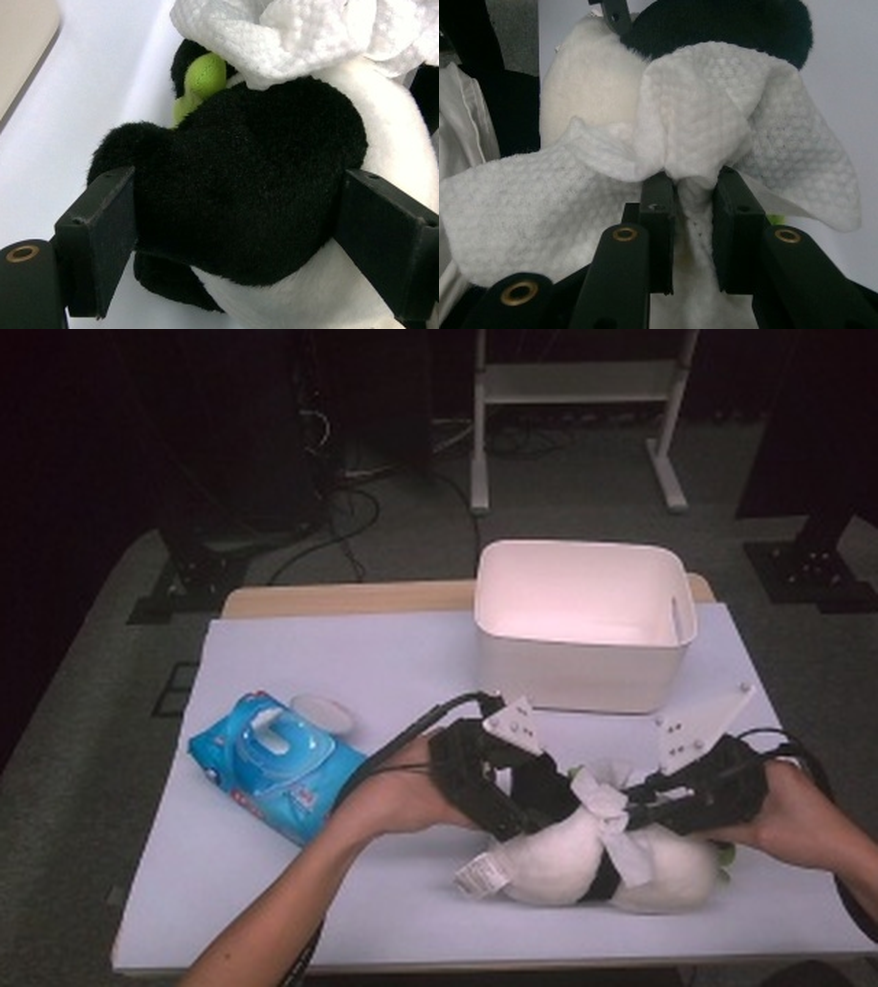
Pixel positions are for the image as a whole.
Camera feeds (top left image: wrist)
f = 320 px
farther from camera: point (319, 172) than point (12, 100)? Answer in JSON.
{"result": false}
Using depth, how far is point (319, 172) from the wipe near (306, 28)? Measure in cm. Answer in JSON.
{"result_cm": 5.2}
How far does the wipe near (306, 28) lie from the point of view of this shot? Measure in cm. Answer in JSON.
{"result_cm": 11.2}
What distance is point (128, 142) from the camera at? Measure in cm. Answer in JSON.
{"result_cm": 9.9}
